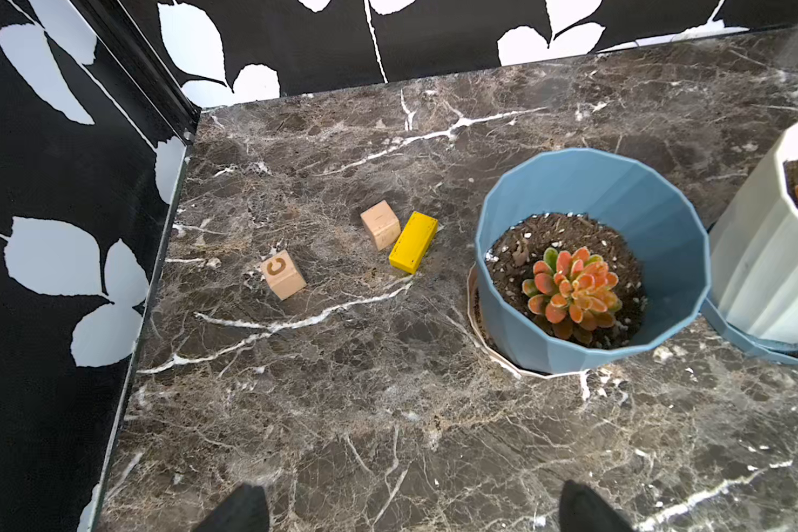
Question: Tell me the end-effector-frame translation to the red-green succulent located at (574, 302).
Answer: 10.8 cm to the right / 2.6 cm down / 15.1 cm forward

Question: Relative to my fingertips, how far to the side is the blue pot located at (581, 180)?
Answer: 12.6 cm to the right

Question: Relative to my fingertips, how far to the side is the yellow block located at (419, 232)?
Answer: 0.7 cm to the right

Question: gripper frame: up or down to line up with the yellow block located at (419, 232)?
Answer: down

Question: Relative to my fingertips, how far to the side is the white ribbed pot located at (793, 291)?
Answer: 25.3 cm to the right

